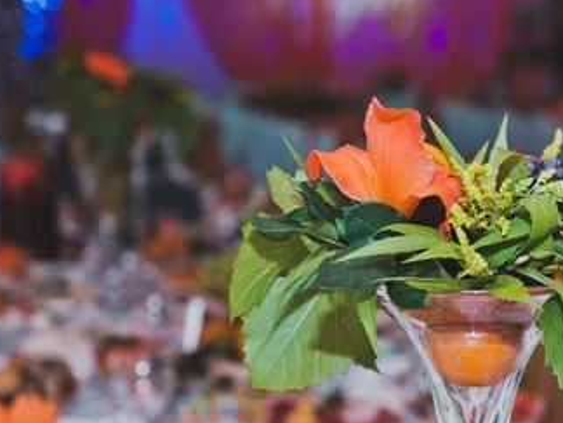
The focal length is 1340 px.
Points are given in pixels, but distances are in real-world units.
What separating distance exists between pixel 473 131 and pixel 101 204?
15.5 ft

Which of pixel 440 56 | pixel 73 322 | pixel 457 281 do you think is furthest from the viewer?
pixel 440 56

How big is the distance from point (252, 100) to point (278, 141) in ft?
13.4

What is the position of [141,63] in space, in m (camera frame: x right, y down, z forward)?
(-1.25, -1.32, 12.07)

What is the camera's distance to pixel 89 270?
11.1 feet

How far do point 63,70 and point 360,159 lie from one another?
3227 mm

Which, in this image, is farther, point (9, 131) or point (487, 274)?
point (9, 131)

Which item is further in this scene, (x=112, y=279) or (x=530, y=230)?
(x=112, y=279)

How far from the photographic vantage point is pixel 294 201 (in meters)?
1.11

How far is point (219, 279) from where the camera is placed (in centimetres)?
263

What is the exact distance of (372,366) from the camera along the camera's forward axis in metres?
1.10

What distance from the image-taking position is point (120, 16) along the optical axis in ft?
38.6

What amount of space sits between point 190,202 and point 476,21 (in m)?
9.30

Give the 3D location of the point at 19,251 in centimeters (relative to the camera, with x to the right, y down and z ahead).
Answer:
(-69, 11, 355)

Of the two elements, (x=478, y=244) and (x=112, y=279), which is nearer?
(x=478, y=244)

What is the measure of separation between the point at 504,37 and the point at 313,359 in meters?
12.1

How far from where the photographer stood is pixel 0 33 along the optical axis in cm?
1124

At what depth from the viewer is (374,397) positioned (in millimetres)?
2087

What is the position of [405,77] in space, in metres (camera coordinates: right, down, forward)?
(1.07, -1.15, 11.55)

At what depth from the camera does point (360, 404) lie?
2.00m

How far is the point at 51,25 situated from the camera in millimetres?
11499

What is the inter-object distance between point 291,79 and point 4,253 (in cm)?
858

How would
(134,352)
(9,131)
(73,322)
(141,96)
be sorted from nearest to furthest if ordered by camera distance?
(134,352) → (73,322) → (141,96) → (9,131)
